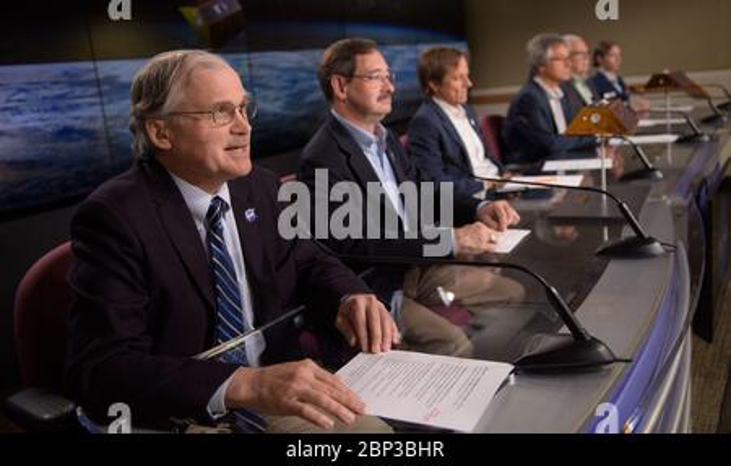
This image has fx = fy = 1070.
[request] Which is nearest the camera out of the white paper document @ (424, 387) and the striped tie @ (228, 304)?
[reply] The white paper document
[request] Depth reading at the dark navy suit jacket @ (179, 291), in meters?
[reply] ~1.78 meters
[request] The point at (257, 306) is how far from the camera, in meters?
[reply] ~1.95 meters
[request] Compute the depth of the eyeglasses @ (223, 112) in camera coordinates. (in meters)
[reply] ~1.86 meters
